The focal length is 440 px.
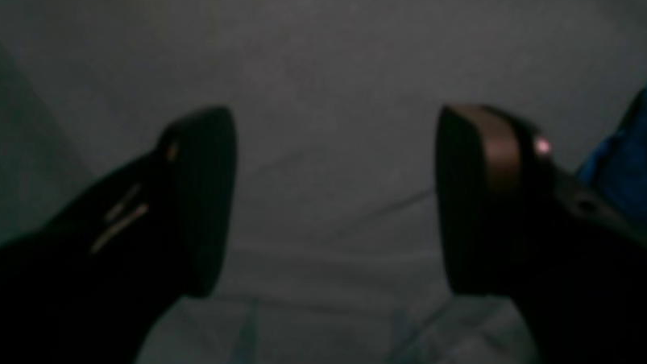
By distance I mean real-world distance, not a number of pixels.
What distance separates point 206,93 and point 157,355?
10.6cm

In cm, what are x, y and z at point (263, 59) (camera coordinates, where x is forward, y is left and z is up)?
(18.9, 2.5, 5.2)

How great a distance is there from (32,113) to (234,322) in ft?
0.374

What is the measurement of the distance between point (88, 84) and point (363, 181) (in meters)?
0.118

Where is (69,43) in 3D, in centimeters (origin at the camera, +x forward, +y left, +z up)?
(18.2, 10.2, 5.6)

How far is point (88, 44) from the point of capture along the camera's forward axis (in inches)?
7.19

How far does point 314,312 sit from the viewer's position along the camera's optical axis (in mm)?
180

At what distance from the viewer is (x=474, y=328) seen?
0.185 metres

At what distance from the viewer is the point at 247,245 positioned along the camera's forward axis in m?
0.181

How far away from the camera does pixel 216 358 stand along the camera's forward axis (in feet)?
0.574

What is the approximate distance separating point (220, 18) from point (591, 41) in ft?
0.574

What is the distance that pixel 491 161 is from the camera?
7.7cm

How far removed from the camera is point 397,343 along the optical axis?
18.2cm

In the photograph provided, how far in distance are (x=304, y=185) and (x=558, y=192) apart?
12.2cm

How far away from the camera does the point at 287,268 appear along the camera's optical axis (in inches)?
7.14

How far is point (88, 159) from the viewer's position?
0.178 m

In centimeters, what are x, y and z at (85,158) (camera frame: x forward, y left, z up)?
(17.8, 9.3, 0.9)

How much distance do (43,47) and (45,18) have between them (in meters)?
0.012
